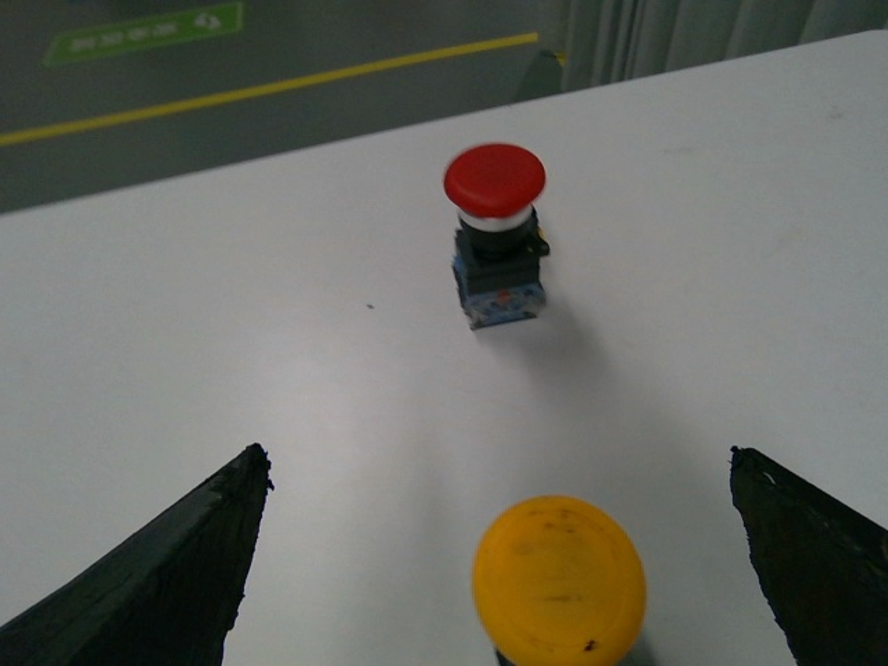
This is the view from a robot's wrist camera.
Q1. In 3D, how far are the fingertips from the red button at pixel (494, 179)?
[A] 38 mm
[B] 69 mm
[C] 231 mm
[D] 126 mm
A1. D

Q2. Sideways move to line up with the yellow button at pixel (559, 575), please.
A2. Right 16 mm

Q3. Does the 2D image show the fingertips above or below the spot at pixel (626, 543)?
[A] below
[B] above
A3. B

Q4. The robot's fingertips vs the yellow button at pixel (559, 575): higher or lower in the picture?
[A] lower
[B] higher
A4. B

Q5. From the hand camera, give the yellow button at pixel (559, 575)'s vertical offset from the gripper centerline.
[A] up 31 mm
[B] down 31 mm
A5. B

